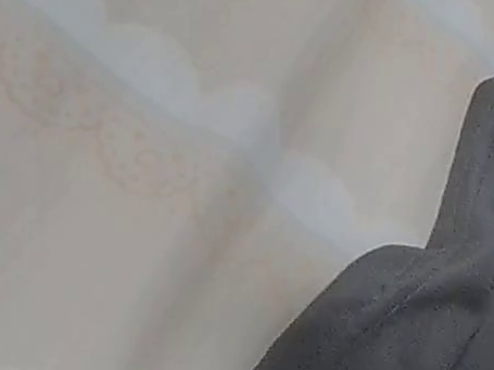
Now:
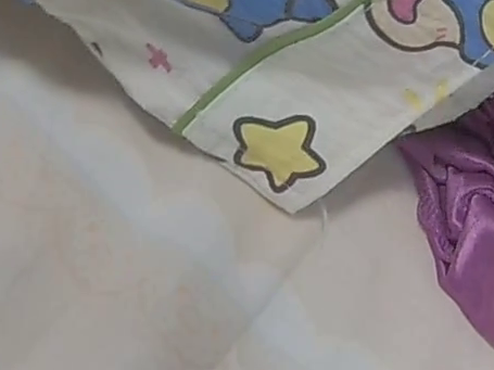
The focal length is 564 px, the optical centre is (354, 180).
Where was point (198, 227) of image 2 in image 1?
out of view
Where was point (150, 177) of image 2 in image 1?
out of view
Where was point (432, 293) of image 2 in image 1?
out of view
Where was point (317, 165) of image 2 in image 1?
out of view
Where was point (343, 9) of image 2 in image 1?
out of view
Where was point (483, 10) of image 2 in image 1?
out of view
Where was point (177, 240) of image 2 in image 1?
out of view
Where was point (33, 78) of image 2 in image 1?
out of view
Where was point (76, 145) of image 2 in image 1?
out of view
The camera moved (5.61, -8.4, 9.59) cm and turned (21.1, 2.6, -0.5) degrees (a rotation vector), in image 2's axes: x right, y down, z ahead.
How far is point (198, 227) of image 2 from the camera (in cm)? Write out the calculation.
Same point in image 1: out of view, so can't triangulate
Estimated depth ~ 13.8 cm
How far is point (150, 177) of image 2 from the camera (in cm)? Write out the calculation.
Same point in image 1: out of view, so can't triangulate
Estimated depth ~ 13.9 cm
